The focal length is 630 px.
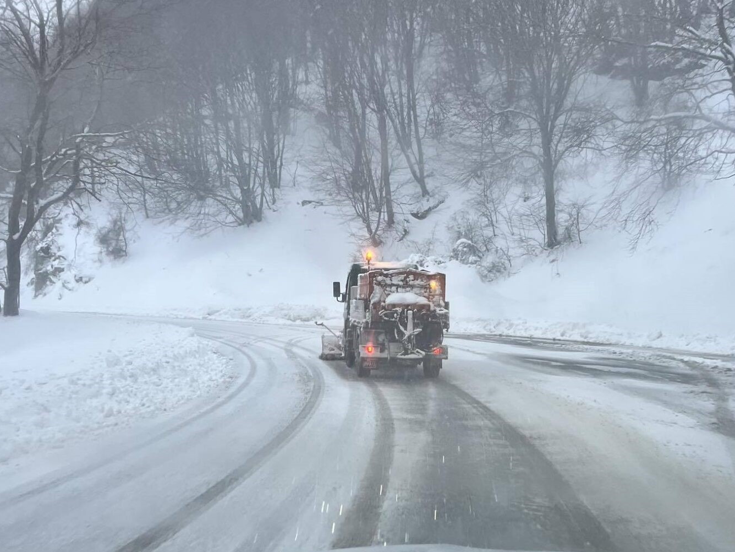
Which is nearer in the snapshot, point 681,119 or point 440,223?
point 681,119

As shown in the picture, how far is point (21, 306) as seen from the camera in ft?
142

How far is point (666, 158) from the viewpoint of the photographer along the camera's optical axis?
1815 centimetres

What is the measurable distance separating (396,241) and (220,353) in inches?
843

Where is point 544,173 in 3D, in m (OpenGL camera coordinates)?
(8.34, 4.82, -29.56)

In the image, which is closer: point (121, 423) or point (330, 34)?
point (121, 423)

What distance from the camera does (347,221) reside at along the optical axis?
40.0 m

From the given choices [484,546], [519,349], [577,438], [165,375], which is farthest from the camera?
[519,349]

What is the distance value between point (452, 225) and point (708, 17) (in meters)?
18.1

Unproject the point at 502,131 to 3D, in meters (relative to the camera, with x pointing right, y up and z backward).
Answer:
(7.51, 8.03, -34.97)

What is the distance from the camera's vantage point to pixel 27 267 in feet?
162

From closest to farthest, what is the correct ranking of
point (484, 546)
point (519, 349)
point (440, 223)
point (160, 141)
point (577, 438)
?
point (484, 546) < point (577, 438) < point (519, 349) < point (160, 141) < point (440, 223)

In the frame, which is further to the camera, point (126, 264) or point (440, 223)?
point (126, 264)

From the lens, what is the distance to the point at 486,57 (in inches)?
1467

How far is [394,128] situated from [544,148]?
11.3m

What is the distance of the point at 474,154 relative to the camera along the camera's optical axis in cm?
3785

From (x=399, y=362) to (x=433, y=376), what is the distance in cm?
115

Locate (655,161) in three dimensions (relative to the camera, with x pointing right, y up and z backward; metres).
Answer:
(9.70, 3.84, -21.16)

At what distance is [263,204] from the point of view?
43345mm

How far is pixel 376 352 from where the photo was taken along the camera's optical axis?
1193 cm

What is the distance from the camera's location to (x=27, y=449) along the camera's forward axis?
6602mm

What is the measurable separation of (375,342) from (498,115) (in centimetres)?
2599

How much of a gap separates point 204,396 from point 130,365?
231 cm
